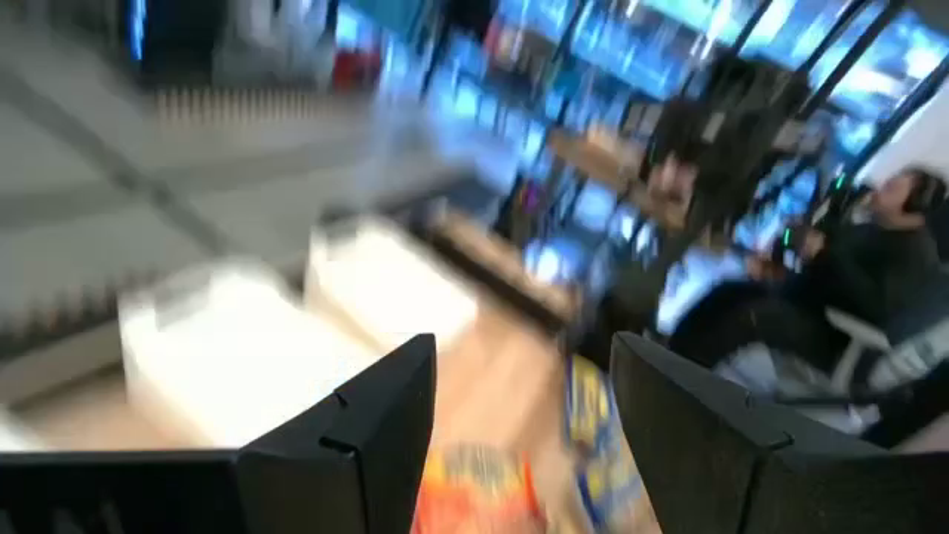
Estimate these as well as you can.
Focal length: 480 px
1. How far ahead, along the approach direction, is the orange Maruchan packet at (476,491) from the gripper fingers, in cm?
Around 25.3 cm
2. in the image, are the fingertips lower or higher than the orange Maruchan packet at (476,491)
Higher
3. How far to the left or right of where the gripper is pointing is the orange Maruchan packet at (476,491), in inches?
0.5 in left
